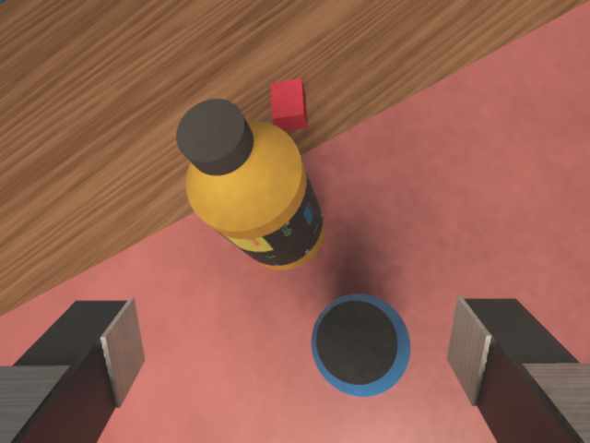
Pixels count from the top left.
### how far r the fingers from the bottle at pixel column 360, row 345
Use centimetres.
~5.0 centimetres

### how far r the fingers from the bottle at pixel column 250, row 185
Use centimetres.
~8.7 centimetres

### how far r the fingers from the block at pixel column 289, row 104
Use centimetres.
~23.1 centimetres

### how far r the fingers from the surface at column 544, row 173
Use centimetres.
~24.2 centimetres

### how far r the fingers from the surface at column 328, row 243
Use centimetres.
~17.7 centimetres

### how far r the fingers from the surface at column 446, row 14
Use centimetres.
~32.3 centimetres

